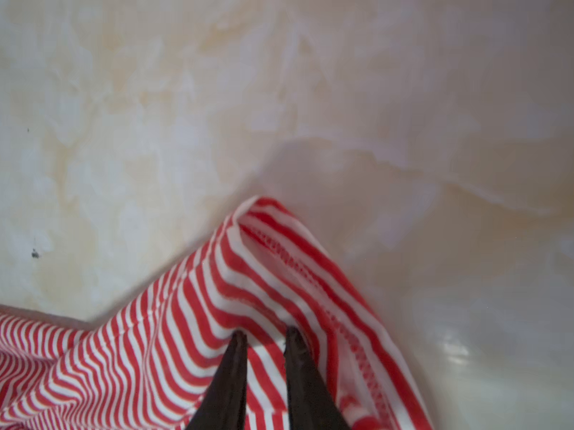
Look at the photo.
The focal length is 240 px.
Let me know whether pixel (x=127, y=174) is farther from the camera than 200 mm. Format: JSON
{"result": false}
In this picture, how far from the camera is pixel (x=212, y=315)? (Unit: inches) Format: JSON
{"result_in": 4.0}
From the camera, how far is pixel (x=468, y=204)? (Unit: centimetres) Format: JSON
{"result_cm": 7.7}
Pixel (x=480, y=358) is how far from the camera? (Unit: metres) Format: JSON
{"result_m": 0.085}
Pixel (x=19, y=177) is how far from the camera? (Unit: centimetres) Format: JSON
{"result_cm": 13.8}
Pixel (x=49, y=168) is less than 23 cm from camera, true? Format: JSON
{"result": true}
